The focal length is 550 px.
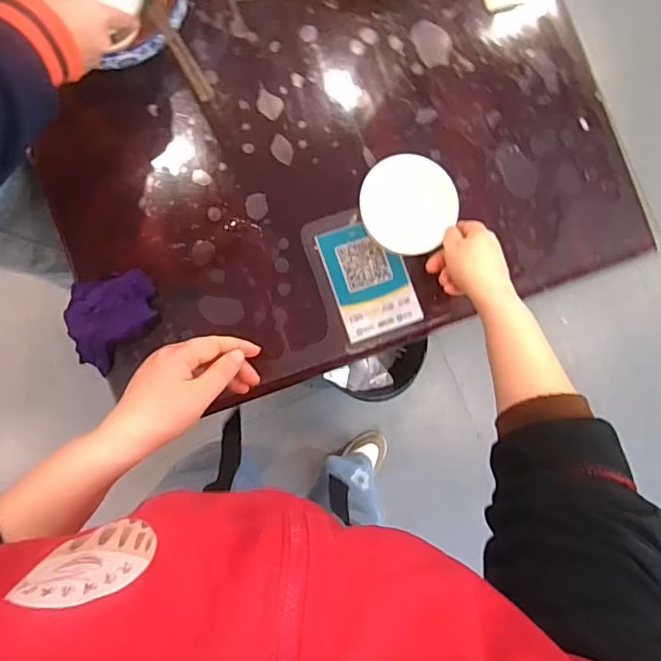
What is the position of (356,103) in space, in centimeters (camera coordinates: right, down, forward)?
(3.2, -27.3, 65.5)

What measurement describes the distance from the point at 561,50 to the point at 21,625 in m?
0.759

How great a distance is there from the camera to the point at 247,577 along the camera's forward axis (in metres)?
0.253

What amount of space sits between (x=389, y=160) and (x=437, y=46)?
0.636ft

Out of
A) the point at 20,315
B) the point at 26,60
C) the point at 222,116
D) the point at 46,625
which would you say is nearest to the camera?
the point at 46,625

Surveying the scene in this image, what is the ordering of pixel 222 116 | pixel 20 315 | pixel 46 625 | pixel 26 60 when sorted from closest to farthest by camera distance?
pixel 46 625 → pixel 26 60 → pixel 222 116 → pixel 20 315

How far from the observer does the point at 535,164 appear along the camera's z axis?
25.97 inches

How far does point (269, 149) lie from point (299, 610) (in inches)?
20.69

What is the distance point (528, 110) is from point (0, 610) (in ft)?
2.254

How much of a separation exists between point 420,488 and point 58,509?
109.5 centimetres

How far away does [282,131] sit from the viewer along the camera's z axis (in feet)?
2.111

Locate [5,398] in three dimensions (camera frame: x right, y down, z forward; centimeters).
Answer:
(-77.0, 16.1, 130.0)

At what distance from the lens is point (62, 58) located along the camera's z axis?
0.485m

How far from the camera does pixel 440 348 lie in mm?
1338

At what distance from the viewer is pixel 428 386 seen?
4.448 feet

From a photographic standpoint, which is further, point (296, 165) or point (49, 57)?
point (296, 165)

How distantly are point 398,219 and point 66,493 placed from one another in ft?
1.339

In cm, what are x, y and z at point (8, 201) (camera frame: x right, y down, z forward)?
(-38.6, -15.4, 65.9)

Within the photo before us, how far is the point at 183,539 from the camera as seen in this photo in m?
0.268

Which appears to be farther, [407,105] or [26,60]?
[407,105]

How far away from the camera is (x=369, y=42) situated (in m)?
0.656

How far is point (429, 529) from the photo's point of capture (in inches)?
51.91
